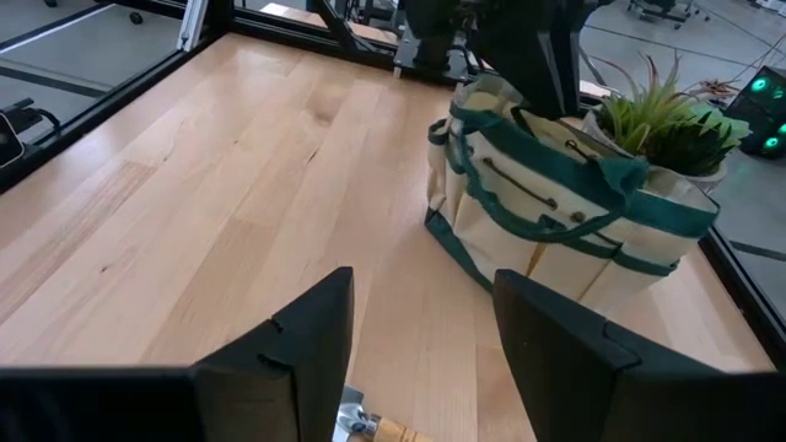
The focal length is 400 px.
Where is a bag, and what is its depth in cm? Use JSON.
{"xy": [555, 209], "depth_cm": 27.1}
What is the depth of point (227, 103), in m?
0.50
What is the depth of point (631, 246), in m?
0.26
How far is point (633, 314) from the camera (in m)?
0.38
